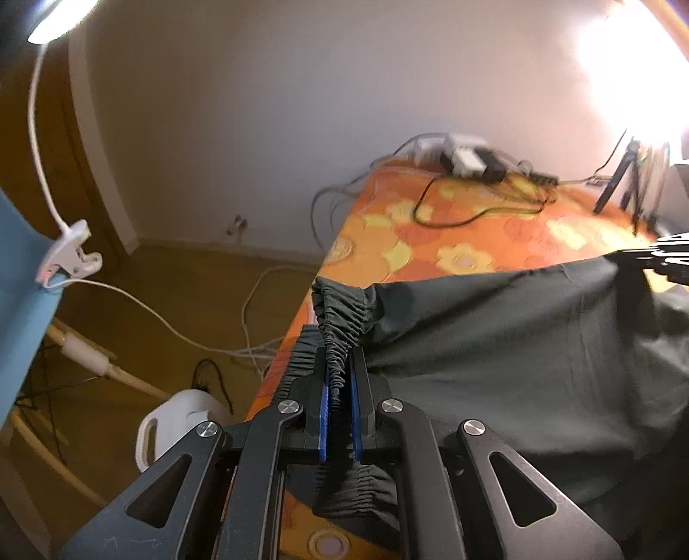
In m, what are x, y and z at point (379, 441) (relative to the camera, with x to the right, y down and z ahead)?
(0.010, 0.045, 0.066)

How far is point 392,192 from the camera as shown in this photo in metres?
0.36

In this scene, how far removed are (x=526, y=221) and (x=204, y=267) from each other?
2.829 feet

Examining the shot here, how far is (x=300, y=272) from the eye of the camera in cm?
74.4

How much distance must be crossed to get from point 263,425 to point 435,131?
0.56 meters

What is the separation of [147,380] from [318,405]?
2.197 ft

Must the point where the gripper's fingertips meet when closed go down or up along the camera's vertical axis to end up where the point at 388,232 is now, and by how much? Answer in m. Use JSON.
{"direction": "up", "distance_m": 0.093}

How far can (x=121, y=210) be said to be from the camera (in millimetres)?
831

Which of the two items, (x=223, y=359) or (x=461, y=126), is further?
(x=223, y=359)

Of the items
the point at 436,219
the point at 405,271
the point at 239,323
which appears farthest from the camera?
the point at 239,323

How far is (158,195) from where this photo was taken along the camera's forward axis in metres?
0.74

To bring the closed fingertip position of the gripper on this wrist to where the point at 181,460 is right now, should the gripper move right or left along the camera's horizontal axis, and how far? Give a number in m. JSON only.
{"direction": "left", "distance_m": 0.043}

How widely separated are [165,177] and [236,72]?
44.7cm

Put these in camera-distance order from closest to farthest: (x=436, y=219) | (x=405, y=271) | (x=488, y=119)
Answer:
(x=405, y=271)
(x=436, y=219)
(x=488, y=119)

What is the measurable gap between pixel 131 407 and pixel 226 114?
2.489 ft

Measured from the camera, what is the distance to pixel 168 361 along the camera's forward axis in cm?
53.9

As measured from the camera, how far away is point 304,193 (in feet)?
2.05

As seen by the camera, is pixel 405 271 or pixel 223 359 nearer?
pixel 405 271

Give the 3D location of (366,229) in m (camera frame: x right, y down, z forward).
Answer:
(0.026, -0.063, 0.296)

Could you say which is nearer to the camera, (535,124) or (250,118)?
(535,124)

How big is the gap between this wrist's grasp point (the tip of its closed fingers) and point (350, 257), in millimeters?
146

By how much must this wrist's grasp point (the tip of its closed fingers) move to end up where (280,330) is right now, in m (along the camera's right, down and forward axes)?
(-0.147, 0.071, 0.472)

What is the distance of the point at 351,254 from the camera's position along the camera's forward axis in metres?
0.27

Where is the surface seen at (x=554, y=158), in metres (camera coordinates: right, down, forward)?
(0.460, -0.276, 0.390)

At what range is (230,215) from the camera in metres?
0.73

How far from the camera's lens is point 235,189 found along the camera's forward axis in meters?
0.66

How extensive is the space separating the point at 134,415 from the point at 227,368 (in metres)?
0.29
